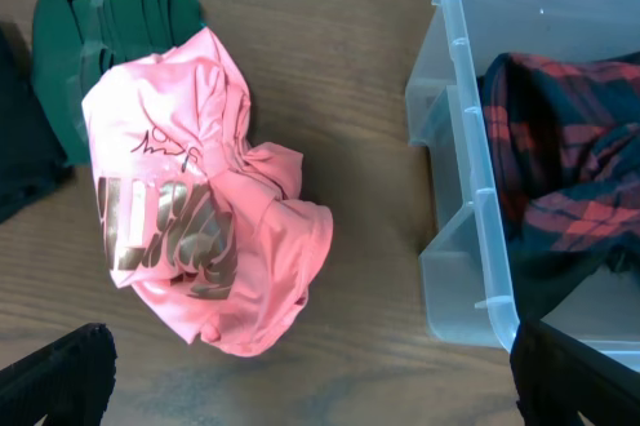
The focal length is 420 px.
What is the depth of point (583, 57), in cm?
37.0
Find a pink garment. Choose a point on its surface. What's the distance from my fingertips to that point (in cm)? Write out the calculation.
Where the fingertips would meet: pixel (301, 342), depth: about 9.5 cm
Pink garment: pixel (217, 240), depth: about 26.3 cm
Forward = object depth - fingertip depth = 26.3 - 9.5 = 16.8 cm
Right of the fingertips: about -5.4 cm
Down from the fingertips: about -0.5 cm
Total distance = sqrt(forward^2 + right^2 + down^2) = sqrt(16.8^2 + (-5.4)^2 + (-0.5)^2) = 17.7 cm
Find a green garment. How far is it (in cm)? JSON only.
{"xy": [102, 25], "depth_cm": 34.4}
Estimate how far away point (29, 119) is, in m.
0.304
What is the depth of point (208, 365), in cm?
29.4
